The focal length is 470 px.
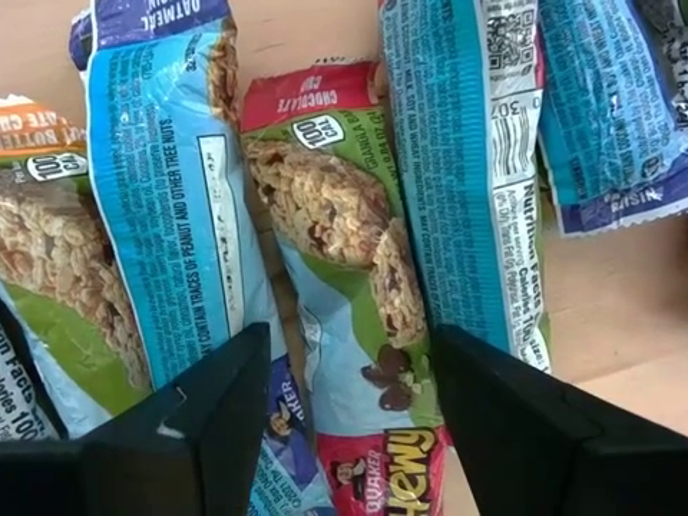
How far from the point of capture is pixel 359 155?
0.101 metres

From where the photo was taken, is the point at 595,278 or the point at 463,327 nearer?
the point at 463,327

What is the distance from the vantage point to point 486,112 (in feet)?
0.309

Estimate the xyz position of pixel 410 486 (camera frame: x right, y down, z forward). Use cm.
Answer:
(1.6, 5.6, 11.4)

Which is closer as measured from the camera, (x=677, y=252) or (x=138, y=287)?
(x=138, y=287)

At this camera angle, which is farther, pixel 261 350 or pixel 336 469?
pixel 336 469

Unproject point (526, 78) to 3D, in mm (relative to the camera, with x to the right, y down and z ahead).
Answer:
(37, -36, 97)

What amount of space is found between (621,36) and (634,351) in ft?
0.300

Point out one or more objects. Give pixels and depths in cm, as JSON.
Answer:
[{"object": "red-ended bar", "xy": [341, 287], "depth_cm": 10.0}, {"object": "blue oatmeal-labelled bar", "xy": [171, 187], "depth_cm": 8.6}, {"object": "orange-ended bar", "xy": [19, 228], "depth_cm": 8.5}]

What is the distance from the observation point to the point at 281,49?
0.356ft

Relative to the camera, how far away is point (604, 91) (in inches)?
4.00

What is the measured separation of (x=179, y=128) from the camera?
3.34 inches

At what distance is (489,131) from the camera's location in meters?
0.096

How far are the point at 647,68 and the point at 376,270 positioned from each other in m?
0.071

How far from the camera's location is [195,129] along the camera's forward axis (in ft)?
0.279

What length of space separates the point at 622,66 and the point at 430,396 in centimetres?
8.2

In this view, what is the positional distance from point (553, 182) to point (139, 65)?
0.094m

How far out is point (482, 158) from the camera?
0.097m
